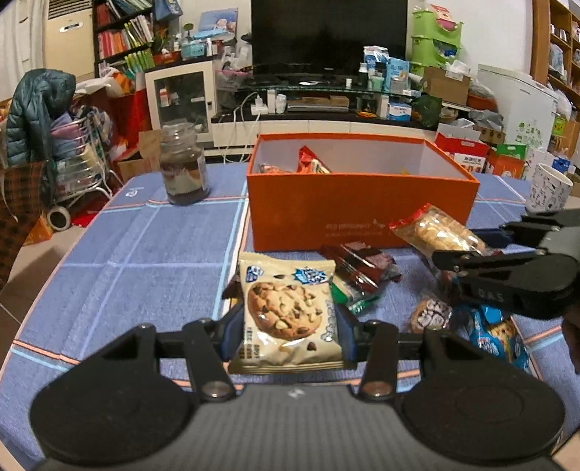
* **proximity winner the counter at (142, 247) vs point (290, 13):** the counter at (142, 247)
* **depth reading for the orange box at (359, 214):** 30.7 cm
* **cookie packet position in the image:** (285, 314)
